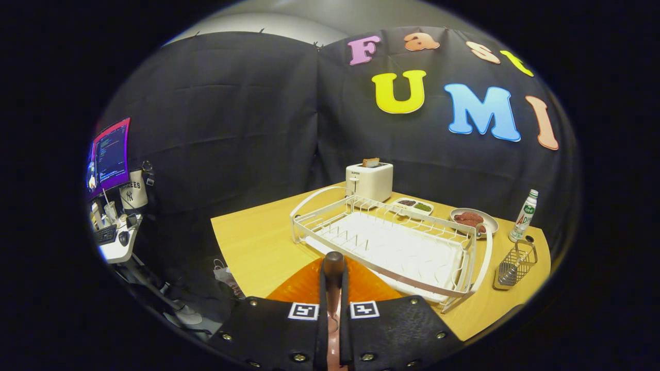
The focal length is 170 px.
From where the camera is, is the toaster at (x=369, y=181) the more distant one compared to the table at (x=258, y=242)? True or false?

true

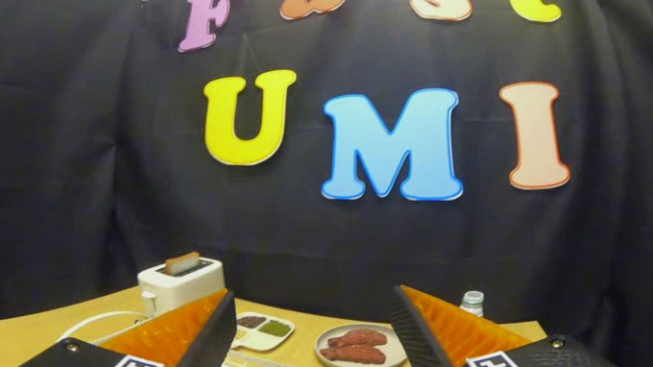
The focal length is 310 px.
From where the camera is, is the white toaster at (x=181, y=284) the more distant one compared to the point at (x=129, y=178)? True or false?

false

